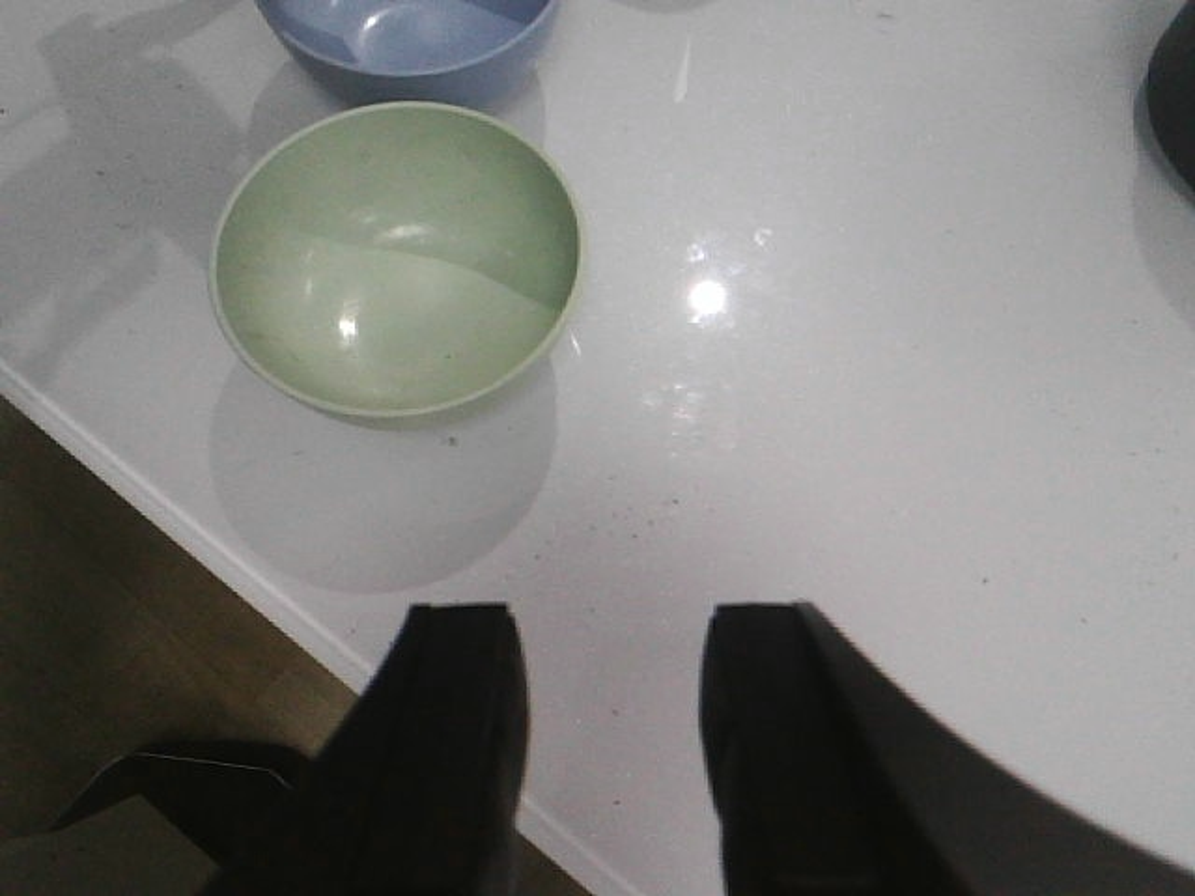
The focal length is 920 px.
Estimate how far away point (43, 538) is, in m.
1.14
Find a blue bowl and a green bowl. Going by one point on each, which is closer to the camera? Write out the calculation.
Blue bowl: at (393, 38), depth ≈ 44.8 cm
Green bowl: at (396, 256), depth ≈ 38.2 cm
Comparison: 38.2 < 44.8
Closer: green bowl
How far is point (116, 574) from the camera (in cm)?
112.2
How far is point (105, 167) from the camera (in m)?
0.41
